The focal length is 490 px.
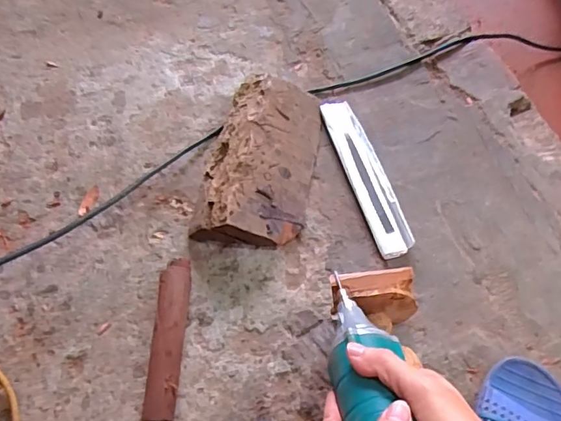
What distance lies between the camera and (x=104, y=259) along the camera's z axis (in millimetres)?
530

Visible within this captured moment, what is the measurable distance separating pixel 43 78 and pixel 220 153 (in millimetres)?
279

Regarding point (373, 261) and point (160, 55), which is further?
point (160, 55)

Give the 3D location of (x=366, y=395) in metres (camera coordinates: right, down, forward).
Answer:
(0.057, 0.122, 0.327)

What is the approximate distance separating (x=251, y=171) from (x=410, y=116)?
222mm

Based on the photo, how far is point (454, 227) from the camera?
1.793 ft

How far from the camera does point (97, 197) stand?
568 millimetres

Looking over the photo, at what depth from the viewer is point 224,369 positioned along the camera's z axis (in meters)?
0.477

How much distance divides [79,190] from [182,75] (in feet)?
0.694

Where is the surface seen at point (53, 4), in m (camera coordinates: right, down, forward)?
(-0.340, -0.308, 0.740)

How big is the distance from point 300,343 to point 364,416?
17.6 cm

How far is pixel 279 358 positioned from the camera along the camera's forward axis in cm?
48.4

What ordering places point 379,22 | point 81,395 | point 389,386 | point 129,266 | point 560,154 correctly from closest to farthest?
point 389,386, point 81,395, point 129,266, point 560,154, point 379,22

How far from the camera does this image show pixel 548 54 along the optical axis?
30.30 inches

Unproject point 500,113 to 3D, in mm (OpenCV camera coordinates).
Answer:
(267, -118, 602)

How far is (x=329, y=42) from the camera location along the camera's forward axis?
0.685 m

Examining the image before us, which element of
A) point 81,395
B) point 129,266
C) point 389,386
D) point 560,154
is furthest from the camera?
point 560,154

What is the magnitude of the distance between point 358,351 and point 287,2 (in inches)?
22.33

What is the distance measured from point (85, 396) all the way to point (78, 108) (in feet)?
1.185

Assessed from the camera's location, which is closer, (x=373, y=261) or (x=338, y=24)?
(x=373, y=261)

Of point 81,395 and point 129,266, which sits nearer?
point 81,395

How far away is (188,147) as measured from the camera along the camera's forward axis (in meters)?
0.603

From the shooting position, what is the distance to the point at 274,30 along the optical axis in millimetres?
708
